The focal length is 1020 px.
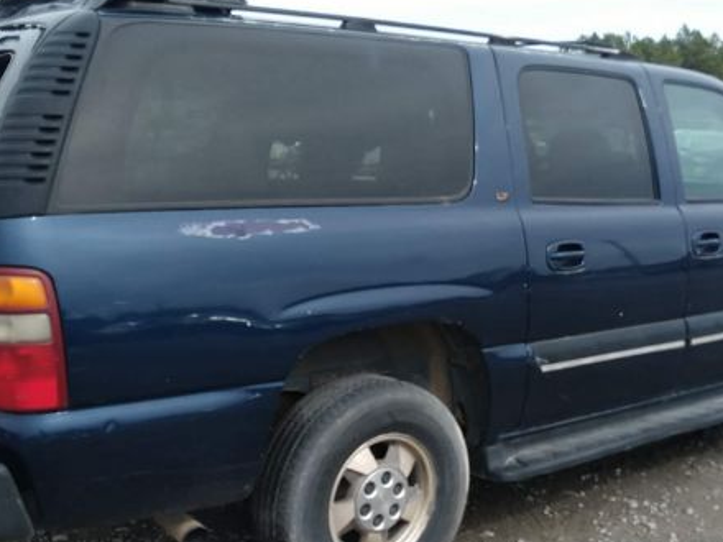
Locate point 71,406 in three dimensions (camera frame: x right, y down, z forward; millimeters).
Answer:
(-767, 360, 2713)

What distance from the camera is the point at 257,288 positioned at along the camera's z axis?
2.95 metres

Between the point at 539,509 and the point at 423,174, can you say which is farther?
the point at 539,509

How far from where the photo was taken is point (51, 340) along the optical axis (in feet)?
8.74

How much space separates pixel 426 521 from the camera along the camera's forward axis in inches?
135

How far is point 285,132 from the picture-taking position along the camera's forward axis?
318 centimetres

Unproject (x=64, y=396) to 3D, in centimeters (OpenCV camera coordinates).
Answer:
(-78, 33, 270)

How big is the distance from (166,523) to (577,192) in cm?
195

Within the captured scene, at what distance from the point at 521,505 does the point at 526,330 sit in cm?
102

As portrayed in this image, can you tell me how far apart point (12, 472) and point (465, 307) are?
1.52 metres

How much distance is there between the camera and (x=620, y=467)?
15.5 ft

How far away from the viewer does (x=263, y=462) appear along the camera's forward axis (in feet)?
10.3

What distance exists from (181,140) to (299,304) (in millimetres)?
575

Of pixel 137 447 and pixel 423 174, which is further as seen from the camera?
pixel 423 174

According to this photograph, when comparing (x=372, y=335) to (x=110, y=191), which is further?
(x=372, y=335)

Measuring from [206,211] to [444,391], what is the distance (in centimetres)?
123

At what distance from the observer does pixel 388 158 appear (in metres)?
3.41

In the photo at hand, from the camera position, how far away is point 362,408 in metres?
3.20

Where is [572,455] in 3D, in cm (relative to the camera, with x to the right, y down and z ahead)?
(81, 70, 383)

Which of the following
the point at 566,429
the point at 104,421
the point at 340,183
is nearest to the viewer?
the point at 104,421

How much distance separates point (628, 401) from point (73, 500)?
2.31m

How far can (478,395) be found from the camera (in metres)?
3.66

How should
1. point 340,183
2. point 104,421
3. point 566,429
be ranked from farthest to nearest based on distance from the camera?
point 566,429, point 340,183, point 104,421
